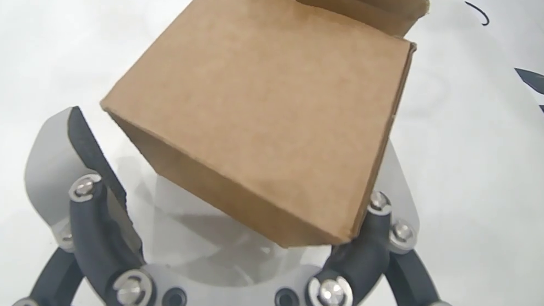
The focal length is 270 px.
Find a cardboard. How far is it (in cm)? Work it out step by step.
Location: (264, 101)
Edges: (152, 44), (388, 133)
Apparent size = √((388 - 152)² + (133 - 44)²) = 252 px
True size ≈ 9.3 cm
Depth = focal length · true size / apparent size = 270 · 9.3 / 252 = 10.0 cm
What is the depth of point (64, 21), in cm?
21.3
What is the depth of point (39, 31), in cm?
20.5
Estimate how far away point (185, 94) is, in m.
0.092
